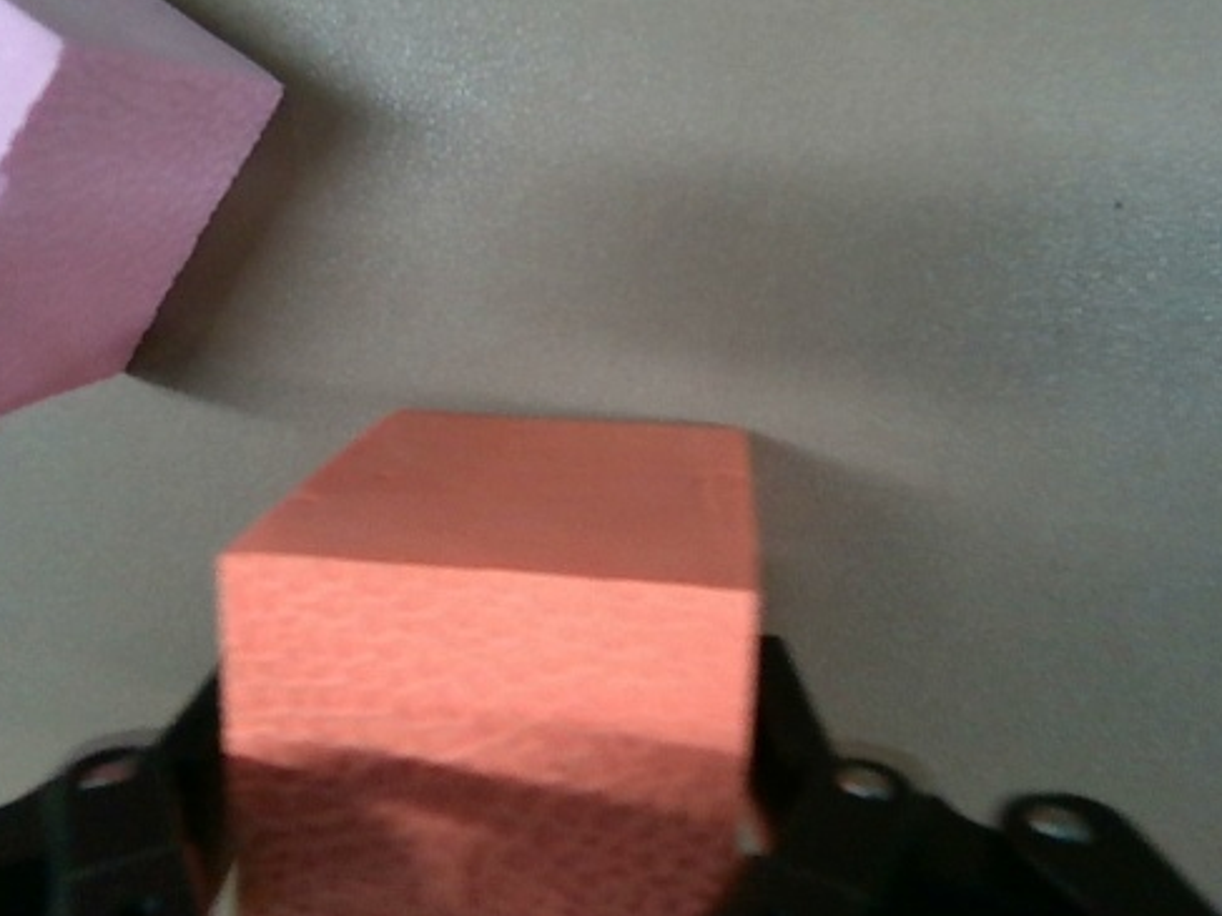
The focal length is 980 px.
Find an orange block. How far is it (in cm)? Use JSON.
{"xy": [493, 621], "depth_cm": 10.0}
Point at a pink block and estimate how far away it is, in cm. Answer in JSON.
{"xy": [6, 139], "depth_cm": 10.4}
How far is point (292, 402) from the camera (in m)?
0.167
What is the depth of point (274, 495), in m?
0.170
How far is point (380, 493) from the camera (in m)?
0.120
